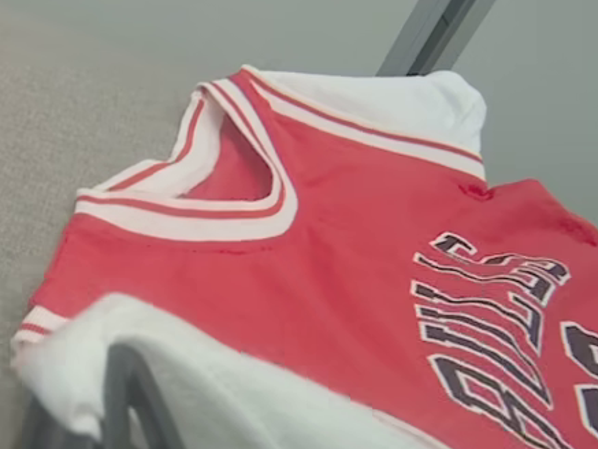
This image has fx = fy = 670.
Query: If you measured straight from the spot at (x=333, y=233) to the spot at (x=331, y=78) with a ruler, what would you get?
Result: Somewhere around 15 cm.
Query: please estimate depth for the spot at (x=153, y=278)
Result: Maybe 22 cm.
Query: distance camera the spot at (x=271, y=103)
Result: Maybe 39 cm.
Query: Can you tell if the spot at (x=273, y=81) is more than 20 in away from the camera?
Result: No
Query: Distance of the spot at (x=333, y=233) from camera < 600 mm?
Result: Yes
